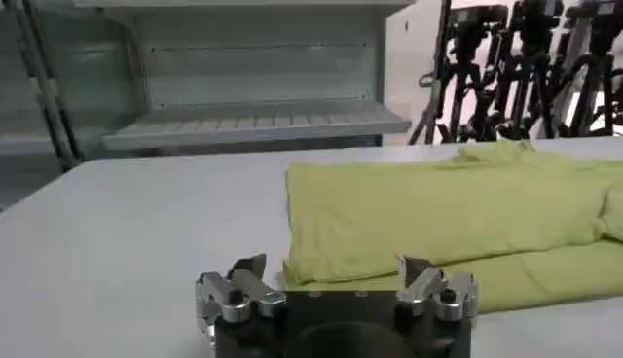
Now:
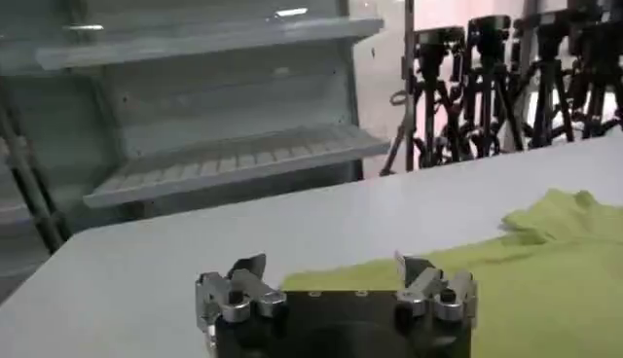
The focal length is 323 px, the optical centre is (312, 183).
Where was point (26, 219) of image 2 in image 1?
[50, 151]
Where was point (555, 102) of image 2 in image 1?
[599, 104]
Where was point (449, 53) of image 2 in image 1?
[488, 36]
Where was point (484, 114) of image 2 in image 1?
[517, 106]
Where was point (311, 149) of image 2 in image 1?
[331, 119]
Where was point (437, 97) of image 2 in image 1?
[468, 81]
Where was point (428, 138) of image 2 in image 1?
[453, 125]
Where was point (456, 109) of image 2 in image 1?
[487, 96]
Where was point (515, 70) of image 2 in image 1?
[559, 64]
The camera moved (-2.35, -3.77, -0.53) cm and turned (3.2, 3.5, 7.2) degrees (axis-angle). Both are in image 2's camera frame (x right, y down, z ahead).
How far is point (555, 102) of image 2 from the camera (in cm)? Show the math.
Match in image 1: (599, 104)
Lens distortion: small
Without the rotation = (599, 104) rotated by (-3.2, -3.5, -7.2) degrees = (552, 94)
Parallax in y = 94 - 102 = -8 px, too small to triangulate
Depth ~ 134.5 cm
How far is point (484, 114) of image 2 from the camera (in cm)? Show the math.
Match in image 1: (517, 106)
Lens distortion: small
Without the rotation = (517, 106) rotated by (-3.2, -3.5, -7.2) degrees = (478, 105)
Parallax in y = 105 - 114 = -9 px, too small to triangulate
Depth ~ 124.0 cm
